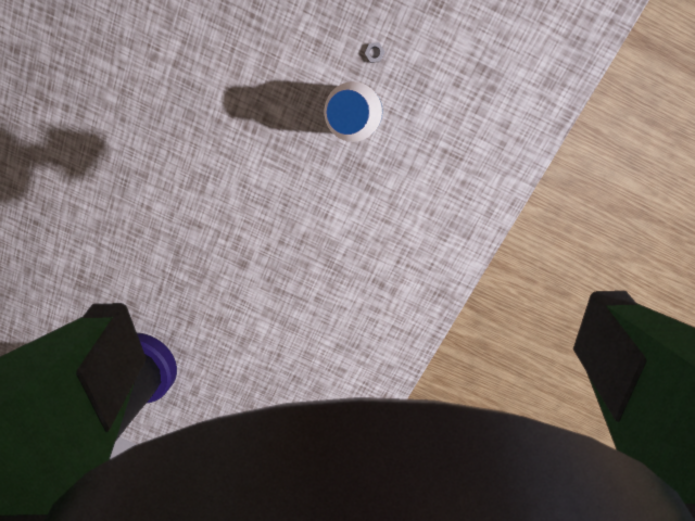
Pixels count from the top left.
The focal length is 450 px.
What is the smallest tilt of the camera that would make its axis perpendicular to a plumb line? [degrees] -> 71
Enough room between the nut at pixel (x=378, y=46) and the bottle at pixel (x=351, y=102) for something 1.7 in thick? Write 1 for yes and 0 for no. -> 0
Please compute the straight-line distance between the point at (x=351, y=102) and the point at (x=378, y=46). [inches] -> 5.5
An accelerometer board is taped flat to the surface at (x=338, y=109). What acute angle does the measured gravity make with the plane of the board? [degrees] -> 90
